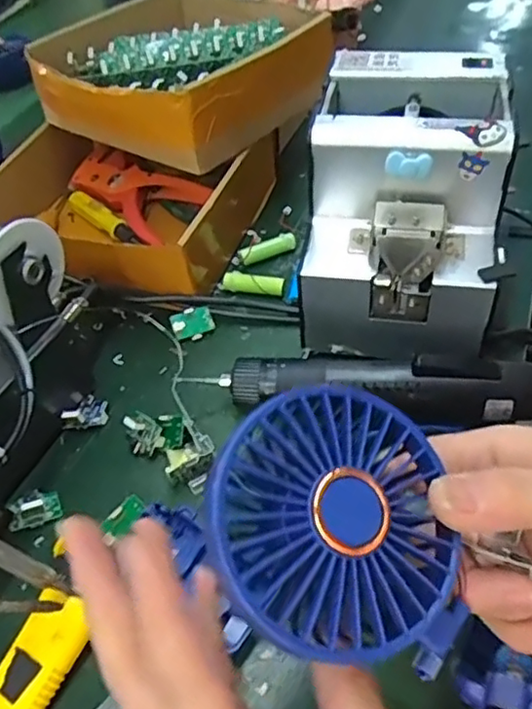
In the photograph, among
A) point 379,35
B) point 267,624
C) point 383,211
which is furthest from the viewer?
point 379,35

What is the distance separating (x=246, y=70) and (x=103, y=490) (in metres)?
0.336

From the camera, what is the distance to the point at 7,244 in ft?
1.172

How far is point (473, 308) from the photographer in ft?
1.280

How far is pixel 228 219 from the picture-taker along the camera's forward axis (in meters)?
0.568

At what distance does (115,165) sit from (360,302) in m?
0.320

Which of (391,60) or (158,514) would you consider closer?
(158,514)

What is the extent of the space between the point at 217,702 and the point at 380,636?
5.4 cm

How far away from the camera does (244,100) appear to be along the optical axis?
49.8cm

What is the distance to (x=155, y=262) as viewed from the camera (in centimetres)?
46.8

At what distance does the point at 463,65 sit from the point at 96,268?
301 millimetres

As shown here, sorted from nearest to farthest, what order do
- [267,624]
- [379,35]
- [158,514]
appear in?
[267,624], [158,514], [379,35]

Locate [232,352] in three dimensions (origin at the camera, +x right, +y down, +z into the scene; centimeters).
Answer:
(-2.5, -0.2, 47.2)

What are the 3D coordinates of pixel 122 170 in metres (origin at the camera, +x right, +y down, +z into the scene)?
(-0.137, -0.175, 0.594)

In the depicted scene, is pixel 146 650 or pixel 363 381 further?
pixel 363 381

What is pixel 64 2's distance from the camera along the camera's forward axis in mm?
1076

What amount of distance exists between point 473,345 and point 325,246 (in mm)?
120

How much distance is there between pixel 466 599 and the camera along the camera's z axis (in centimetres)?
22.4

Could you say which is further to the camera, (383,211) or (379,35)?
(379,35)

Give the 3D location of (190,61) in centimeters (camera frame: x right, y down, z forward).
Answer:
(-6.4, -24.9, 52.9)

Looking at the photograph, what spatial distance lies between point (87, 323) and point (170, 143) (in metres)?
0.156

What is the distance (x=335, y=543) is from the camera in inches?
7.70

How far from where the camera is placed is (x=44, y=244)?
1.259ft
